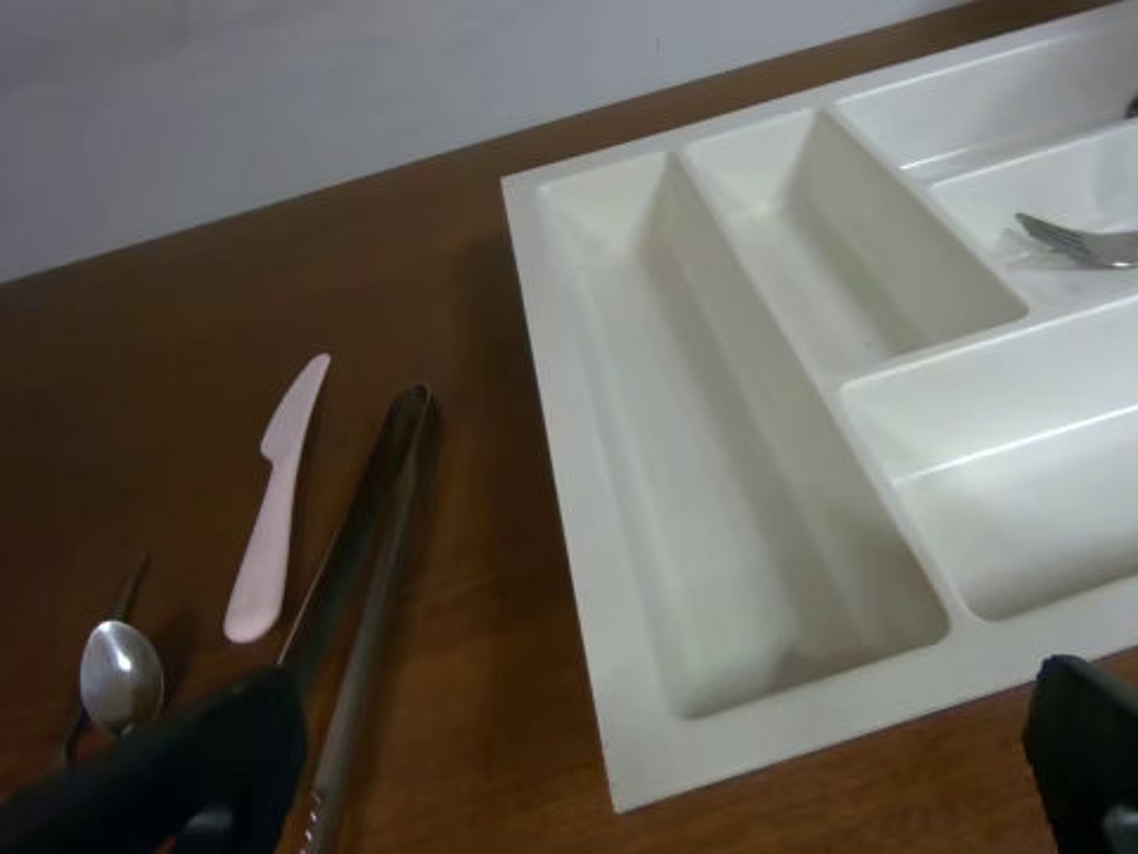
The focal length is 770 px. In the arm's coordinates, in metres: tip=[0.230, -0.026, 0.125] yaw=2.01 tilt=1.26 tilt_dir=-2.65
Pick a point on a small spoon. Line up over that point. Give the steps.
Small spoon: at (122, 672)
Going straight down, the gripper lands: below the picture
Gap right in the picture ≈ -0.211 m
Gap up in the picture ≈ 0.083 m
Picture right, in the arm's axes = (cos(yaw), sin(yaw)) = (cos(2.01), sin(2.01)) = (-0.425, 0.905)
Picture up, in the arm's axes = (-sin(yaw), cos(yaw)) = (-0.905, -0.425)
Move = gap right * picture right + gap up * picture up = -0.211 * (-0.425, 0.905) + 0.083 * (-0.905, -0.425) = (0.015, -0.226) m
Goal = tip + move = (0.230, -0.026) + (0.015, -0.226) = (0.245, -0.252) m
Length of the move = sqrt(0.015^2 + (-0.226)^2) = 0.226 m
Lined up before moving (within 0.02 m)? 0.226 >= 0.02, so no
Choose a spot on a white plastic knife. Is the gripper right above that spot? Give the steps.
White plastic knife: at (278, 513)
Going straight down, the gripper lands: below the picture
Gap right in the picture ≈ -0.192 m
Gap up in the picture ≈ 0.162 m
Picture right, in the arm's axes = (cos(yaw), sin(yaw)) = (cos(2.01), sin(2.01)) = (-0.425, 0.905)
Picture up, in the arm's axes = (-sin(yaw), cos(yaw)) = (-0.905, -0.425)
Move = gap right * picture right + gap up * picture up = -0.192 * (-0.425, 0.905) + 0.162 * (-0.905, -0.425) = (-0.065, -0.243) m
Goal = tip + move = (0.230, -0.026) + (-0.065, -0.243) = (0.165, -0.269) m
Length of the move = sqrt((-0.065)^2 + (-0.243)^2) = 0.252 m
Lined up (within 0.02 m)? 0.252 >= 0.02, so no
